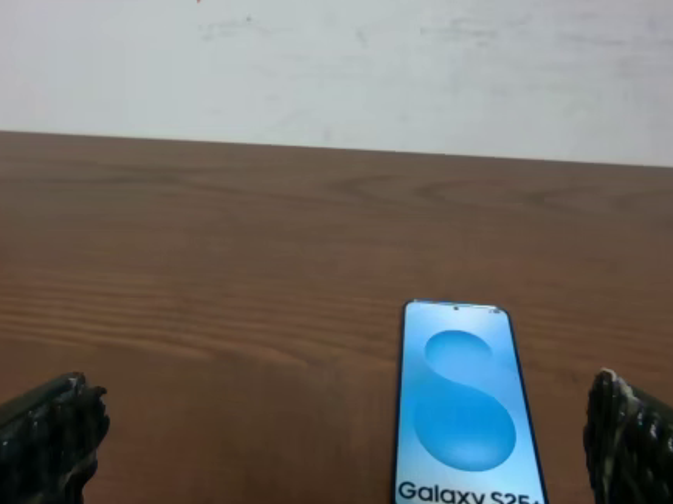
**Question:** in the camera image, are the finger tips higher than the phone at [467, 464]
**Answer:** yes

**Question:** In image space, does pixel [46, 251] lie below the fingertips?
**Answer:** no

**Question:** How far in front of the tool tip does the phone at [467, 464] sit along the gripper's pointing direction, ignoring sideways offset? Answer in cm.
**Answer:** ~10.7 cm

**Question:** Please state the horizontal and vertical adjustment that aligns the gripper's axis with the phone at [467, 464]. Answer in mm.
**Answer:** 61 mm right and 148 mm down

